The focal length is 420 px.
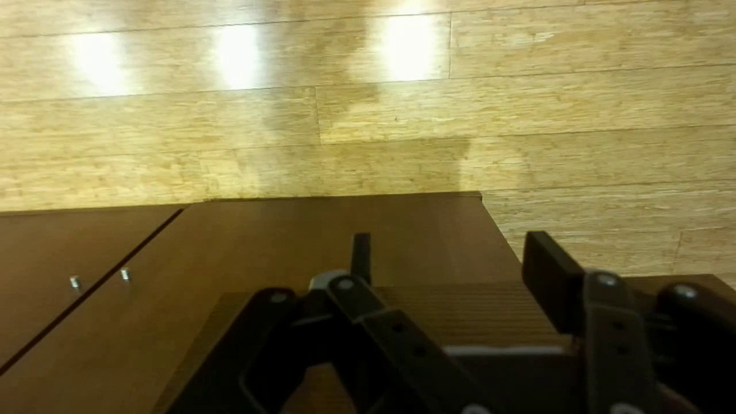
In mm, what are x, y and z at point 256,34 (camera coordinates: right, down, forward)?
(-259, -398, 965)

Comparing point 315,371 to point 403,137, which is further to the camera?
point 403,137

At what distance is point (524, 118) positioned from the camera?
103.7 cm

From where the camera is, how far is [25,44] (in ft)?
3.215

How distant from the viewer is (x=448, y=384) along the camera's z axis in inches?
2.99

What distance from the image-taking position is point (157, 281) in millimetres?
723

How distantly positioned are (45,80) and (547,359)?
1.272 metres

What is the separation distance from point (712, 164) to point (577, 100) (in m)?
0.417

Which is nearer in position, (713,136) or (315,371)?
(315,371)

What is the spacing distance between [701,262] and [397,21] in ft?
3.590

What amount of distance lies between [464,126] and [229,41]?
59.2 cm

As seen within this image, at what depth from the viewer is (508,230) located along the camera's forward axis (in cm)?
115.6

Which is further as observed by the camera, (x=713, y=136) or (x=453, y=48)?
(x=713, y=136)

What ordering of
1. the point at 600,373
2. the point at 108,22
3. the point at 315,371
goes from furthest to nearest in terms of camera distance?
1. the point at 108,22
2. the point at 315,371
3. the point at 600,373

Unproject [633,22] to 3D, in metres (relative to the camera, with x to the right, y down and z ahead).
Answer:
(0.595, -0.423, 0.955)

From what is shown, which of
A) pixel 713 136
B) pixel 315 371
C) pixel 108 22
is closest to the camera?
pixel 315 371

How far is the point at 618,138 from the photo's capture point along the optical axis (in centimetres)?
106.0

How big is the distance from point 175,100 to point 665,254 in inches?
54.31

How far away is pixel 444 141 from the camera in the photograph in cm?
105.8

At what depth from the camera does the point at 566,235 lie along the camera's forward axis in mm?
1167

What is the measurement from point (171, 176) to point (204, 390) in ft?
3.691

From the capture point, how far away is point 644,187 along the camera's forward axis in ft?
3.654

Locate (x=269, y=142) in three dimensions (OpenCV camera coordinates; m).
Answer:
(-0.253, -0.167, 1.056)
